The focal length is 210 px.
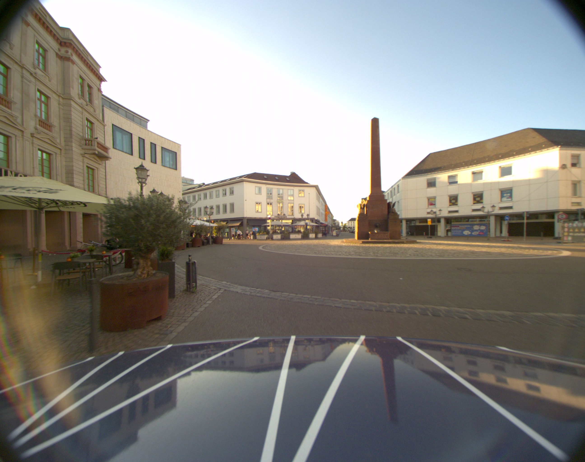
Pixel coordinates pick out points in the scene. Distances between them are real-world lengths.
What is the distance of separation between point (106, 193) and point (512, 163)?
170ft

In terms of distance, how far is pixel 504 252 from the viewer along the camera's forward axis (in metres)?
11.7

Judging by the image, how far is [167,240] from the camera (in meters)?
3.33

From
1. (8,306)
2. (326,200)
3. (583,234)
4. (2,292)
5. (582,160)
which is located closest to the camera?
(8,306)

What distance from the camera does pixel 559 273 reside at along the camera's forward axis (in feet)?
21.6

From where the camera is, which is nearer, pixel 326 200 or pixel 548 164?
pixel 548 164

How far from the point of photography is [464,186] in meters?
34.6

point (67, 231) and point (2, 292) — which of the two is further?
point (67, 231)

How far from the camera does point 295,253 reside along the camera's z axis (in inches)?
524

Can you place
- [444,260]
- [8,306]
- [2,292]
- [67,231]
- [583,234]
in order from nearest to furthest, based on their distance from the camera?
[8,306]
[2,292]
[444,260]
[67,231]
[583,234]

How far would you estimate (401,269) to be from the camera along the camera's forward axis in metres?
7.71

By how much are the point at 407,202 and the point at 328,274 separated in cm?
3953

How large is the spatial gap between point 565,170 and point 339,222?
120 ft

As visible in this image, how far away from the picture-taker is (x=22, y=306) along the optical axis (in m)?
4.66

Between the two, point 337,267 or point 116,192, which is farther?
point 116,192

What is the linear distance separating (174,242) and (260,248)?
1371cm

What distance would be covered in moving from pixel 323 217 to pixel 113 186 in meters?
53.9

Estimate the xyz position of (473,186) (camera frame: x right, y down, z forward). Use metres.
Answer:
(29.44, -7.70, 33.70)

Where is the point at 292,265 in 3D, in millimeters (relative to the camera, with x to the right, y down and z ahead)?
(-59, 1449, 9299)

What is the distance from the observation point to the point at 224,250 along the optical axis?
17.7m

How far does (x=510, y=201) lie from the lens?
3040cm

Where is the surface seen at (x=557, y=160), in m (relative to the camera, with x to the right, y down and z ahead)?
(33.70, -9.23, 26.20)

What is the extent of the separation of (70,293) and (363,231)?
17721 mm
